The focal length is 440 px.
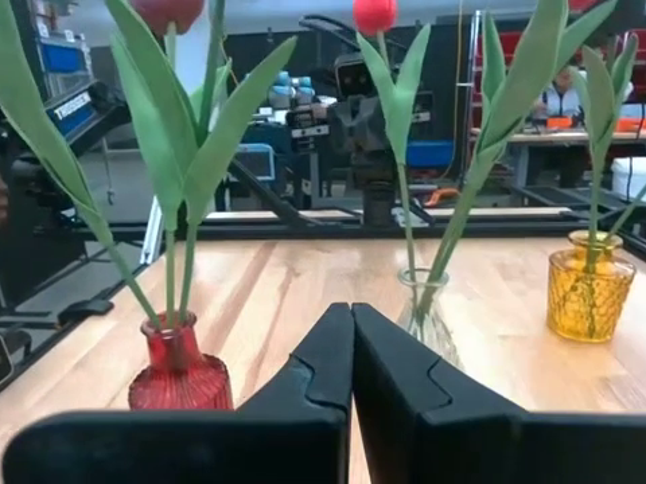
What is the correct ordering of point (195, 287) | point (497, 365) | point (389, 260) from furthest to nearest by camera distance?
point (389, 260) → point (195, 287) → point (497, 365)

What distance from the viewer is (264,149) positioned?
2.681 meters

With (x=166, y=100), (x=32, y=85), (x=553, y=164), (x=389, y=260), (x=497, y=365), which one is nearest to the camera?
(x=32, y=85)

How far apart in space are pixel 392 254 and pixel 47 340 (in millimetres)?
467

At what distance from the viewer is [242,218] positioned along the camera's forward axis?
82.5 cm

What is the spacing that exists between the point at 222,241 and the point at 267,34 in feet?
14.957

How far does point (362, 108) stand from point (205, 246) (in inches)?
14.51

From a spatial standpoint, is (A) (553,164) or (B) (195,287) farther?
(A) (553,164)

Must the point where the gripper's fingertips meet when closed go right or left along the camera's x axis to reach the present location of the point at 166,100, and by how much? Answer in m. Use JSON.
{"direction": "left", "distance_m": 0.077}

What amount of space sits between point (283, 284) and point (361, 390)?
500 mm

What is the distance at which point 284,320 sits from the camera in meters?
0.489

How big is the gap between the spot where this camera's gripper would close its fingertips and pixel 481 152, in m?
0.159

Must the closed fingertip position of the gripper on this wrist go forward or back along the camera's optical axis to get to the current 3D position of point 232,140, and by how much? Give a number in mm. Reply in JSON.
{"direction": "forward", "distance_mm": 92}

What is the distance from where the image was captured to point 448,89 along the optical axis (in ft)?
14.668

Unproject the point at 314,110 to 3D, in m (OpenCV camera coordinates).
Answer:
(-0.012, -0.171, 0.566)

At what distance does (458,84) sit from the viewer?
439.2 cm

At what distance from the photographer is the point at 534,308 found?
0.496 meters

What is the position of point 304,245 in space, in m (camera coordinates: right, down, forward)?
(-0.031, 0.006, 0.726)

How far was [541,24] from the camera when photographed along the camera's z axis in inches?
6.79

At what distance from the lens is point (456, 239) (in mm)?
302

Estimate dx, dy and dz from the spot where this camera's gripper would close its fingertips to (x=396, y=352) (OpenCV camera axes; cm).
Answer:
(0.5, 0.1, -3.3)

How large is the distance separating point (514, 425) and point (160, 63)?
0.638 ft

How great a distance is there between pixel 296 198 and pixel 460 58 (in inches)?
102.37

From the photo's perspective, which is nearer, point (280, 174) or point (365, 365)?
point (365, 365)

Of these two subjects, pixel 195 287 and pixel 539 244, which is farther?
pixel 539 244

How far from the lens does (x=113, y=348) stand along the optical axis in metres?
0.446

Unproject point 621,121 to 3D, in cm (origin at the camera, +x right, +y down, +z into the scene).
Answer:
(200.8, -81.2, 295.2)
